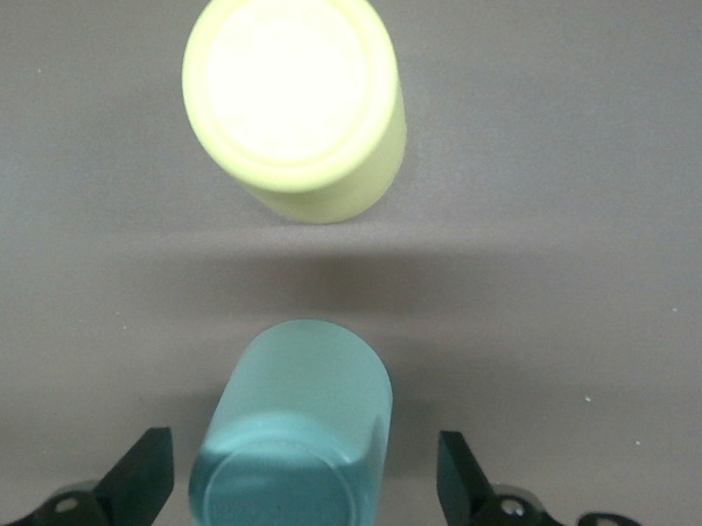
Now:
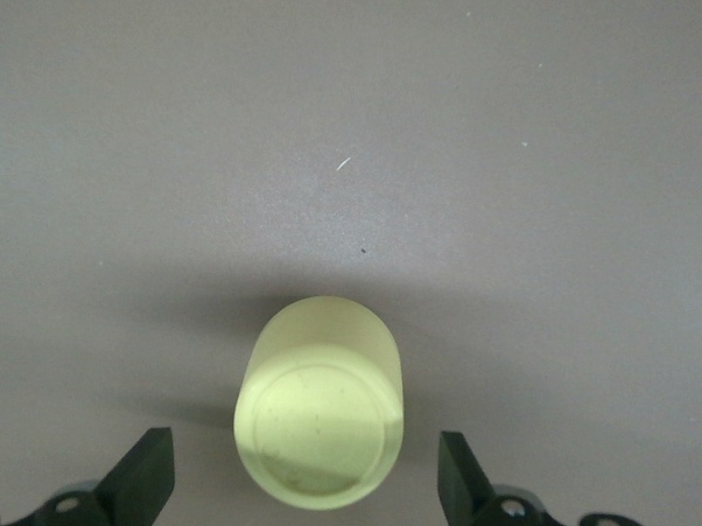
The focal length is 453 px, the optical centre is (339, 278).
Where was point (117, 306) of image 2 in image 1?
[67, 119]
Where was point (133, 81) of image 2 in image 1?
out of view
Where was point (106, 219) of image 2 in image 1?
[28, 19]
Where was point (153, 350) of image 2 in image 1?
[118, 160]
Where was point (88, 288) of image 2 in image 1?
[31, 106]
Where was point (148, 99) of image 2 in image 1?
out of view
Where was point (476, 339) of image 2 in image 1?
[484, 60]
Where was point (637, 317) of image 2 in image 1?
out of view
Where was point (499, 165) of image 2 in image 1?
out of view
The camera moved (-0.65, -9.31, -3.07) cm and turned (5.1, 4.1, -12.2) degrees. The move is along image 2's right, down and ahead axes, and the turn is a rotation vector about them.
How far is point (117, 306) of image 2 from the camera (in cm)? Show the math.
Same point in image 1: (67, 119)
Lens distortion: small
With the camera's turn undone = (67, 119) rotated by (-5.1, -4.1, 12.2) degrees = (68, 100)
Shift in y = 100 − 306 = -206 px
Pixels from centre = 100 − 278 = -178 px
Depth = (focal length × move down − pixels from centre × move ahead) ÷ shift = (453 × (-9.31) − (-178) × (-3.07)) ÷ (-206) = (-4217.43 − 546.46) ÷ (-206) = -4763.89 ÷ (-206) = 23.1 cm
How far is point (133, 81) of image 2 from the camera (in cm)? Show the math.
Same point in image 1: out of view, so can't triangulate
Depth by eye ≈ 22.4 cm
